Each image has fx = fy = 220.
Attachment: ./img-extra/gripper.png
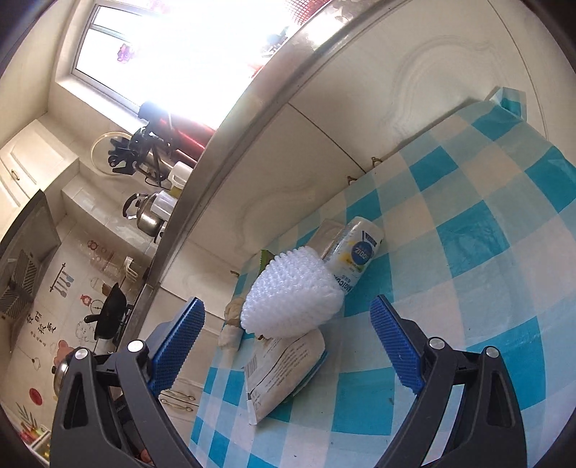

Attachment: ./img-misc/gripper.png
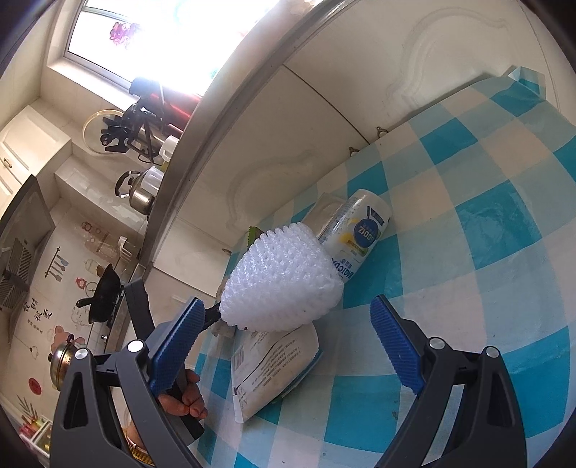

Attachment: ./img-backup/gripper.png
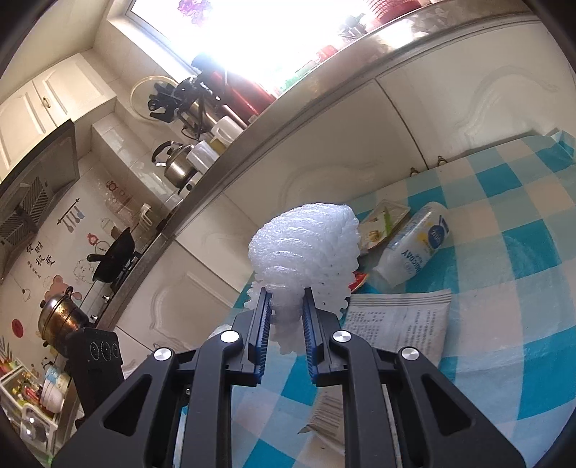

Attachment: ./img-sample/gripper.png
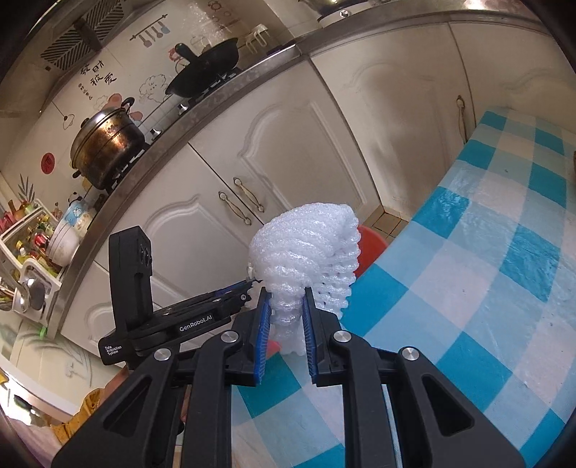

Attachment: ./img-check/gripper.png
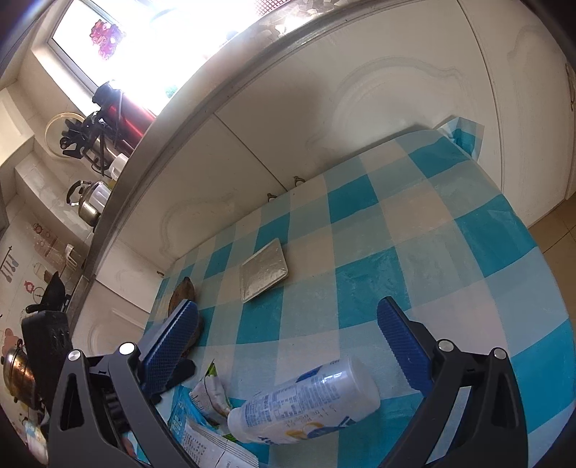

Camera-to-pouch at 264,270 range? The pouch at 264,270 lies at roughly 23.6 centimetres from the camera.
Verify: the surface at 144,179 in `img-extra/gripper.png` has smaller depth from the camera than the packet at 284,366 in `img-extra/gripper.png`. no
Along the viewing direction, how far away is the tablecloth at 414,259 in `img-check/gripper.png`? The camera sees the tablecloth at 414,259 in `img-check/gripper.png` at a depth of 14.7 centimetres.
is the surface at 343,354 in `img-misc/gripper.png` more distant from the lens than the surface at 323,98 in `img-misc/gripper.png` no
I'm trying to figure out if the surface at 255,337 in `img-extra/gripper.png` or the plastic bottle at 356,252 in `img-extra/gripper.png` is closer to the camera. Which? Between the surface at 255,337 in `img-extra/gripper.png` and the plastic bottle at 356,252 in `img-extra/gripper.png`, the lens is nearest to the plastic bottle at 356,252 in `img-extra/gripper.png`.
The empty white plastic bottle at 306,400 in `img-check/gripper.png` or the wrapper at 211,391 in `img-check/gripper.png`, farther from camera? When the empty white plastic bottle at 306,400 in `img-check/gripper.png` and the wrapper at 211,391 in `img-check/gripper.png` are compared by camera distance, the farther is the wrapper.
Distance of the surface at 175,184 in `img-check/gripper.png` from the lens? The z-distance from the camera to the surface at 175,184 in `img-check/gripper.png` is 33.5 centimetres.
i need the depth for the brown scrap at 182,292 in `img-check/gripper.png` The depth of the brown scrap at 182,292 in `img-check/gripper.png` is 31.3 centimetres.
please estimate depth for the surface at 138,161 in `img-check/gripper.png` Judging by eye, the surface at 138,161 in `img-check/gripper.png` is 27.5 centimetres from the camera.
